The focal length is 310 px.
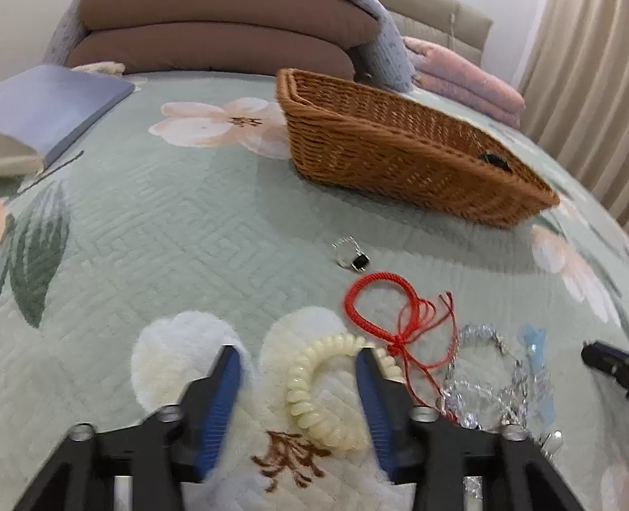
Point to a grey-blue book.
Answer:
(40, 116)

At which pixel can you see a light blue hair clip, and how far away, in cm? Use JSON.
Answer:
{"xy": [534, 347], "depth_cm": 16.9}

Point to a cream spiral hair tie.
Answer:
(307, 398)

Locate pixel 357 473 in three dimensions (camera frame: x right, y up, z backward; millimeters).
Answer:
(18, -84, -98)

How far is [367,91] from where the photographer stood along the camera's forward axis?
330mm

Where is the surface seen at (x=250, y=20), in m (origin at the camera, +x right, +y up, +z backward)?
(-0.119, 0.470, -0.478)

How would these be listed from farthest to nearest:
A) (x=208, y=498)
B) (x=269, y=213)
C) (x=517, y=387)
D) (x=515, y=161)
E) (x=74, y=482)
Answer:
(x=515, y=161) > (x=269, y=213) > (x=517, y=387) > (x=208, y=498) > (x=74, y=482)

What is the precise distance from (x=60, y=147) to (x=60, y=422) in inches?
9.96

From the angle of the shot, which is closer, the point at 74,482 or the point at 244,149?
the point at 74,482

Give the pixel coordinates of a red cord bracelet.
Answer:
(383,302)

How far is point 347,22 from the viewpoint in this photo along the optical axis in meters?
0.524

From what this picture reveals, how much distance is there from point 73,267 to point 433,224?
25.9 cm

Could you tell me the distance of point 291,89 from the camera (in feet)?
0.700

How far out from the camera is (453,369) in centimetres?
14.5

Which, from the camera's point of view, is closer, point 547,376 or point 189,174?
point 547,376

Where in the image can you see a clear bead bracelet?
(484,383)

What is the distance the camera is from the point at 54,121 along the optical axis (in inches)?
8.35

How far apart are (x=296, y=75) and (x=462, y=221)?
233mm

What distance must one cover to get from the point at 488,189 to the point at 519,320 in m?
0.111

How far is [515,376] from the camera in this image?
0.148m

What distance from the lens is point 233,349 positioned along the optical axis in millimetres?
113

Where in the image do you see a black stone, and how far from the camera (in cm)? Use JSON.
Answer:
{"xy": [353, 254], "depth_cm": 18.9}

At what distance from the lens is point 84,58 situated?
1.316 feet
